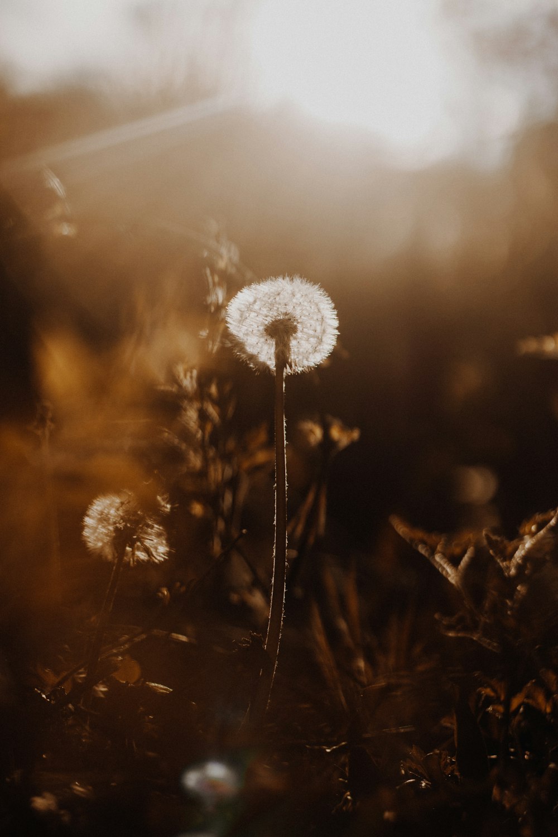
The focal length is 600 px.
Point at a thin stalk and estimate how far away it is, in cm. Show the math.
Location: (277, 552)
Edges: (260, 720), (277, 341)
Size in the image = √((277 - 260)² + (720 - 341)²) = 379 px
Actual size ≈ 13.3 cm
Depth = focal length × actual size / size in the image = 600 × 13.3 / 379 = 21.1 cm
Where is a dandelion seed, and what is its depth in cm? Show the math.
Location: (279, 346)
Edges: (259, 721), (286, 276)
Size in the image = √((286 - 259)² + (721 - 276)²) = 446 px
Actual size ≈ 19.7 cm
Depth = focal length × actual size / size in the image = 600 × 19.7 / 446 = 26.5 cm
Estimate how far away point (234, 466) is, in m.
0.324
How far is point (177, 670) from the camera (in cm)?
25.0
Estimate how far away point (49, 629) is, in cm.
24.6
